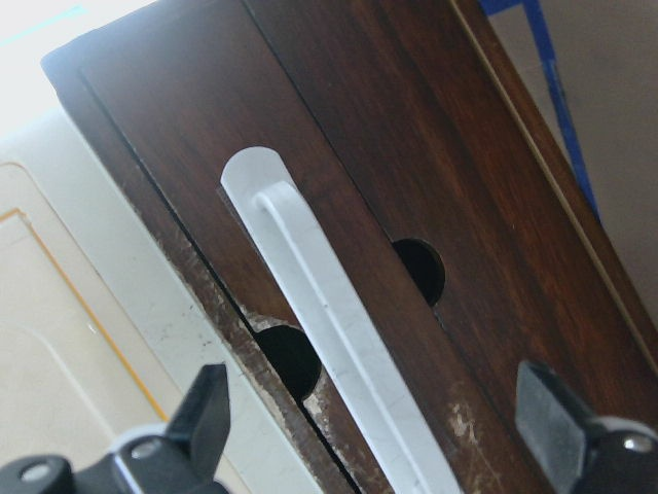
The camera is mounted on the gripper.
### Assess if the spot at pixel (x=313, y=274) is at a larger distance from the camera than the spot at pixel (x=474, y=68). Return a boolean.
False

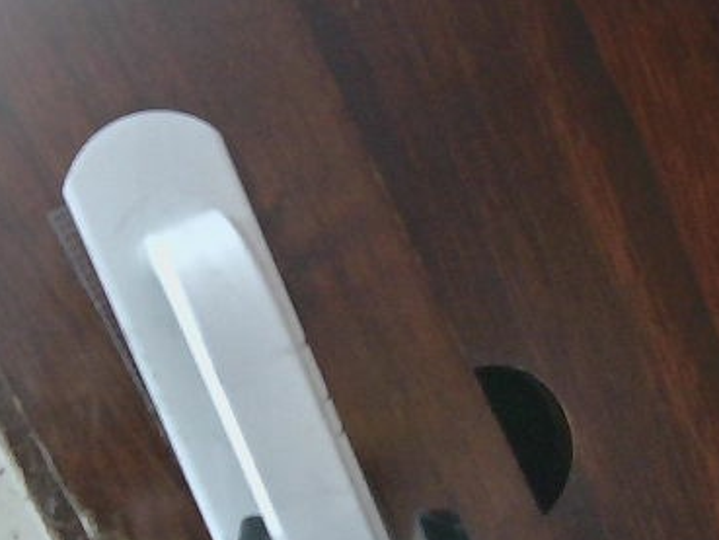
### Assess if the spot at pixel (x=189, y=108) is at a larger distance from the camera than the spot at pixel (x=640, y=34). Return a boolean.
False

